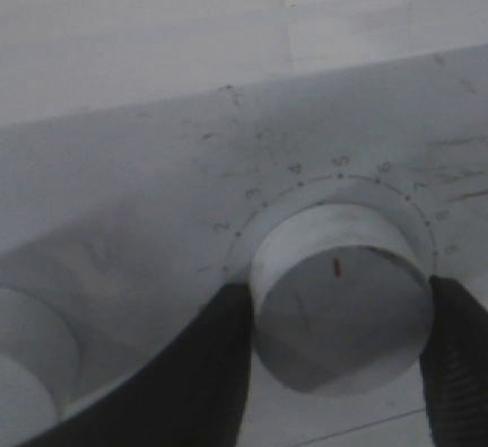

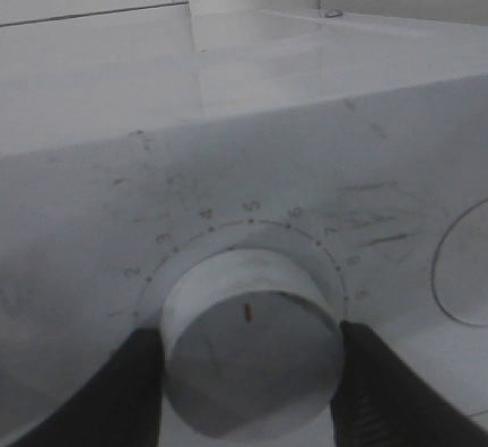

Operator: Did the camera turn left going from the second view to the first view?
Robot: yes
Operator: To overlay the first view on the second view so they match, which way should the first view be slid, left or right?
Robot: left
